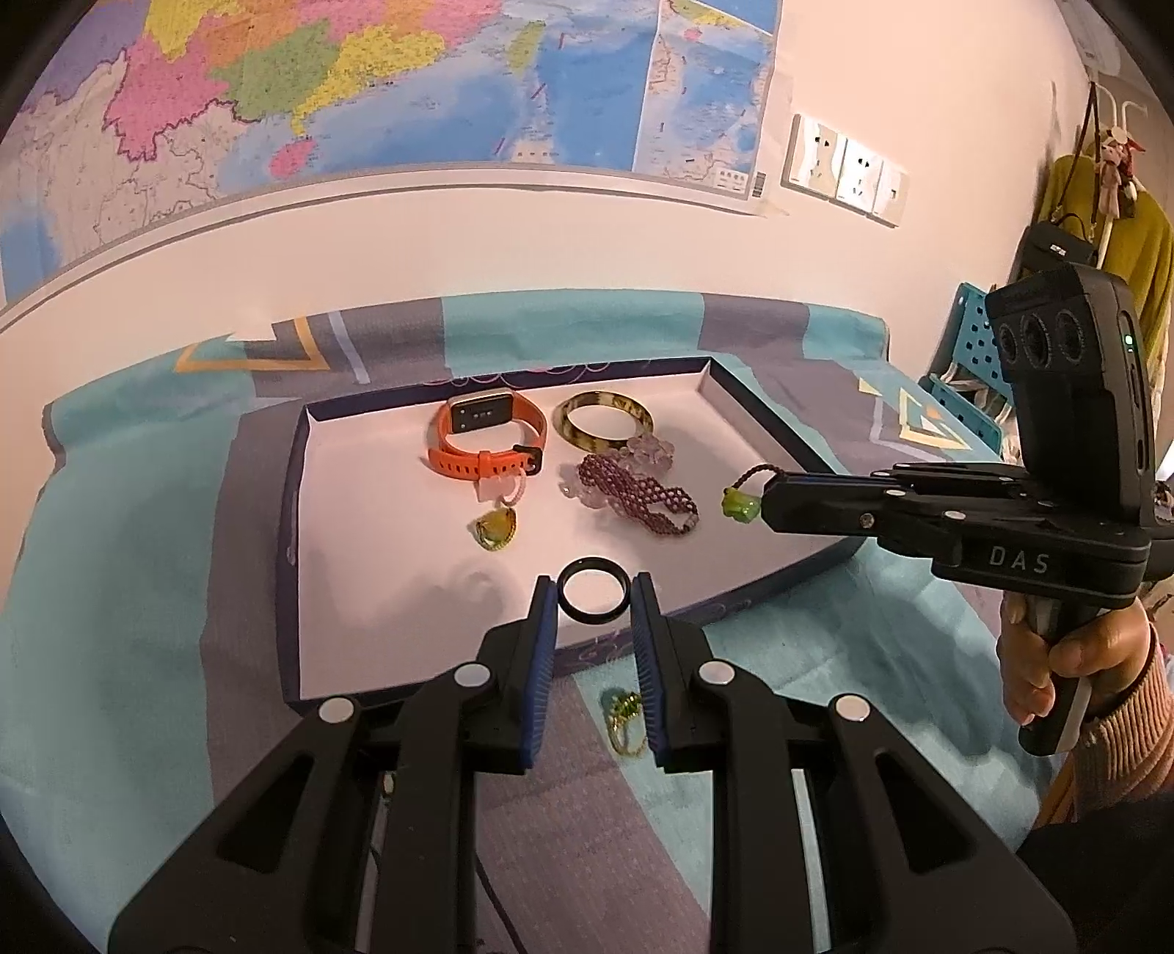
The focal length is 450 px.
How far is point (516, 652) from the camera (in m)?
0.088
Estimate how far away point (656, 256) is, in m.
0.390
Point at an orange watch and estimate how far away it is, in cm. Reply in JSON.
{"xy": [470, 412], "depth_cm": 26.8}
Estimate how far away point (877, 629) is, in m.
0.203
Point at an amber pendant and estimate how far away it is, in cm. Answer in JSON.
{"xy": [495, 528], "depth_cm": 21.2}
